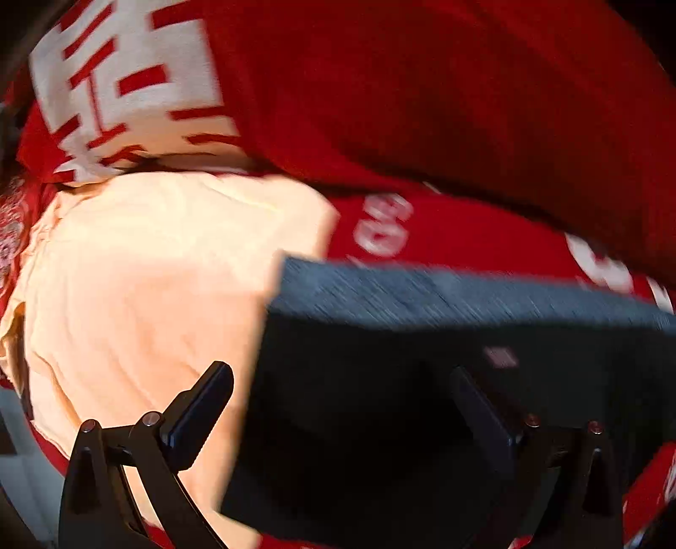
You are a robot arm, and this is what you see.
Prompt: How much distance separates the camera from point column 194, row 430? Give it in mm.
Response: about 71 millimeters

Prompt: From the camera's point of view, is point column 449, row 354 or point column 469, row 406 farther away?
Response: point column 449, row 354

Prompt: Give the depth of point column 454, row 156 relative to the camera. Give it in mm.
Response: about 165 millimeters

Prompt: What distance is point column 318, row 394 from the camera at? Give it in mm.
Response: about 132 millimeters

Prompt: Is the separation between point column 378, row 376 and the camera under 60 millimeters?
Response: no

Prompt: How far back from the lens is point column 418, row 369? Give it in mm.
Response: about 133 millimeters

